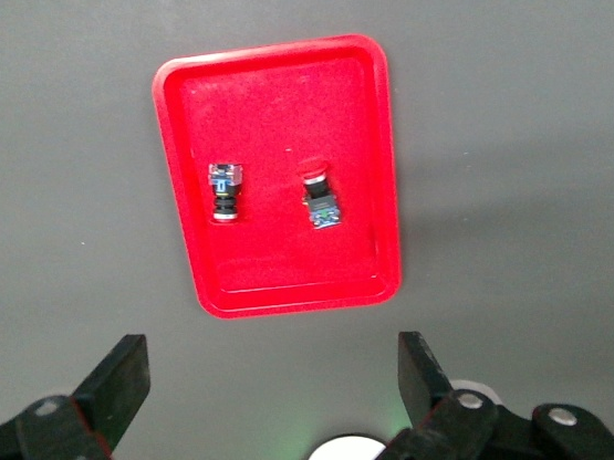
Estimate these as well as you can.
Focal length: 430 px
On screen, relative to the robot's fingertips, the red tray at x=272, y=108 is higher.
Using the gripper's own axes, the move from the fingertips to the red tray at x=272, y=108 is 2.6 cm to the left, 13.9 cm up and 36.5 cm forward.
